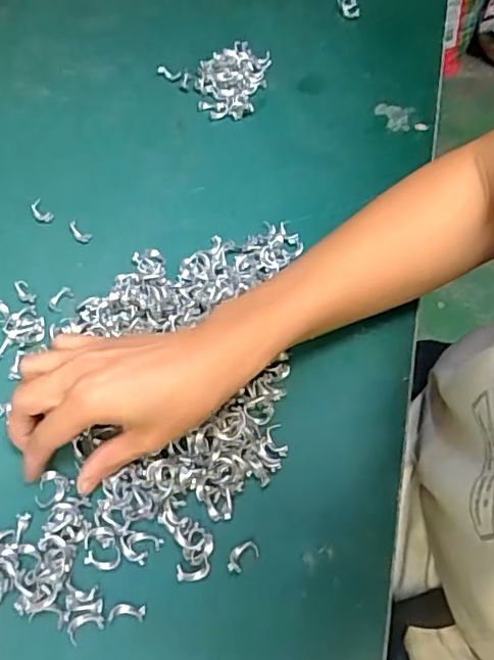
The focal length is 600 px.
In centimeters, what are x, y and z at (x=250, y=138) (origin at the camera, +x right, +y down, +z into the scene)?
(0.2, -16.1, 50.3)

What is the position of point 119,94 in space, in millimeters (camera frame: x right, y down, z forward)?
(-111, -203, 512)

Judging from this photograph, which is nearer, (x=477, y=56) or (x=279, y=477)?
(x=279, y=477)

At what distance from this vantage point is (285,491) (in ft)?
1.165

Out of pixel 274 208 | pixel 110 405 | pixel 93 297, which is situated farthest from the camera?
pixel 274 208

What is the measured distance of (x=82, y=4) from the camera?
22.59 inches

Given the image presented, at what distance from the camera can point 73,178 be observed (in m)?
0.466

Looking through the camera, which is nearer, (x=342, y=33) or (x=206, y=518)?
(x=206, y=518)

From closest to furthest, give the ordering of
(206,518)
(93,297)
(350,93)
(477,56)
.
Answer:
(206,518), (93,297), (350,93), (477,56)

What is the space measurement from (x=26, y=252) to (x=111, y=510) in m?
0.198

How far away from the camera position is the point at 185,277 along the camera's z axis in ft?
1.380

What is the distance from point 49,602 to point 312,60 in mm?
486

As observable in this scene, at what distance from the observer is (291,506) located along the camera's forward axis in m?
0.352

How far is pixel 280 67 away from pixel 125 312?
0.952 feet

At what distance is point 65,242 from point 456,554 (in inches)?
12.70

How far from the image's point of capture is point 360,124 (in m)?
0.521

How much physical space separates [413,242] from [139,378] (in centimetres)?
18.2

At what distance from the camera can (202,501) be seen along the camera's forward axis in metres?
0.346

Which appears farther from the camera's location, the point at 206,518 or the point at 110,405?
the point at 206,518

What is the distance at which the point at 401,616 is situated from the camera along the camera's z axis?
0.400m

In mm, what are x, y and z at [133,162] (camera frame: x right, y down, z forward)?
(-93, -135, 481)

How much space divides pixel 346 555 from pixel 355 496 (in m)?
0.035

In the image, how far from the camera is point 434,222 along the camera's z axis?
1.193 ft
